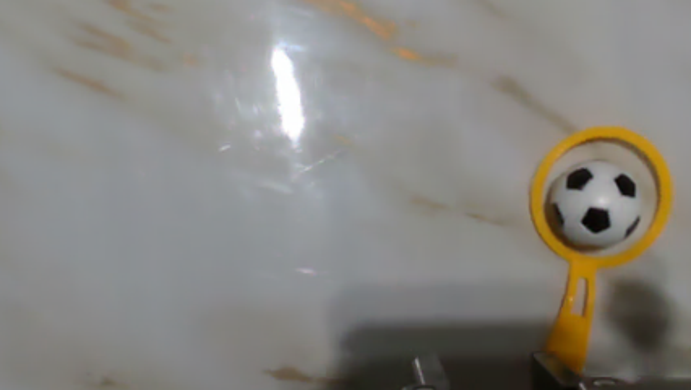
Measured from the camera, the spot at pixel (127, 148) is 30.8 centimetres away.
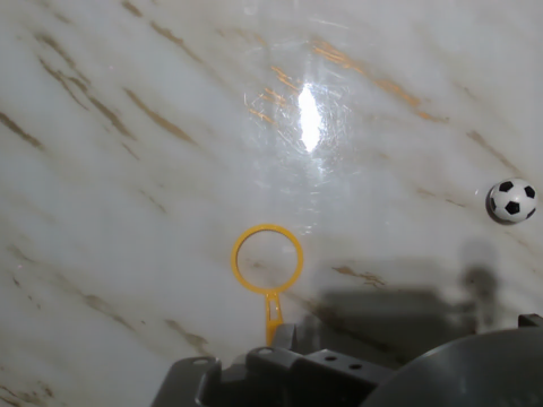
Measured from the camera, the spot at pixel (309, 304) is 42.8 centimetres away.
